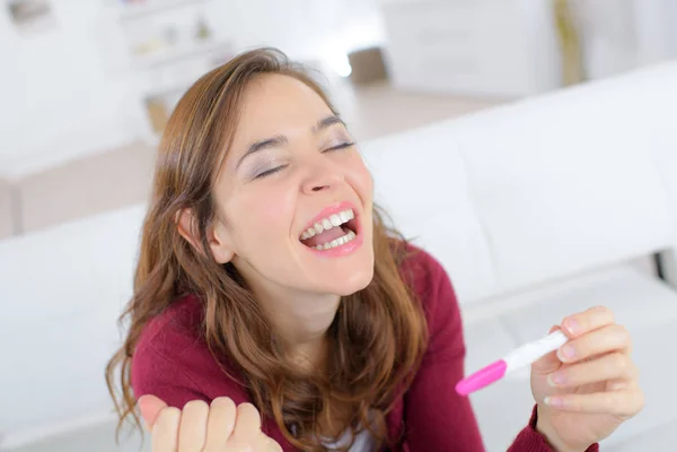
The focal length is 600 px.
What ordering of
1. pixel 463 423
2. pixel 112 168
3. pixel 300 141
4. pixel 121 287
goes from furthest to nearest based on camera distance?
pixel 112 168, pixel 121 287, pixel 463 423, pixel 300 141

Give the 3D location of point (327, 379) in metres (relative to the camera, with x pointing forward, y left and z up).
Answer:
(1.05, 0.02, -0.27)

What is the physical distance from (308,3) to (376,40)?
2.30 feet

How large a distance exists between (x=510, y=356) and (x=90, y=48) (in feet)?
17.5

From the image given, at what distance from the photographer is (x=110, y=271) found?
1.31 metres

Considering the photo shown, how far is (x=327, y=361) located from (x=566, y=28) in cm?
299

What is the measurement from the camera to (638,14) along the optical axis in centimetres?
286

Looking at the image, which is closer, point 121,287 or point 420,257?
point 420,257

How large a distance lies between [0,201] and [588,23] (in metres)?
4.22

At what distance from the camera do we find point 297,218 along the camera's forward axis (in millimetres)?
813

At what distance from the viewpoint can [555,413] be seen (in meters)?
0.82

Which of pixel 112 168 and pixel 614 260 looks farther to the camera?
pixel 112 168

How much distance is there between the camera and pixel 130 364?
1.20m

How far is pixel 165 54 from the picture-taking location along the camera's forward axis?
517 cm

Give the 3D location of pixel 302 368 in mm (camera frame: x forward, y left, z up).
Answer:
(1017, 60, -240)

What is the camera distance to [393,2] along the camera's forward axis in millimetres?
4711

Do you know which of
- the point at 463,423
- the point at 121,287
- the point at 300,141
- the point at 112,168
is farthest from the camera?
the point at 112,168

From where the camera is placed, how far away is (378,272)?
1050mm

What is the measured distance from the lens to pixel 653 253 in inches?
58.3

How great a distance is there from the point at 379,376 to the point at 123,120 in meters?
4.97

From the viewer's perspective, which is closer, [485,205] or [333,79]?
[485,205]

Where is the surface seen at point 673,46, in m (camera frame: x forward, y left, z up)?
(2.74, -1.52, 0.81)

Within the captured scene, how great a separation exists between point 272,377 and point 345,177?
0.35 metres
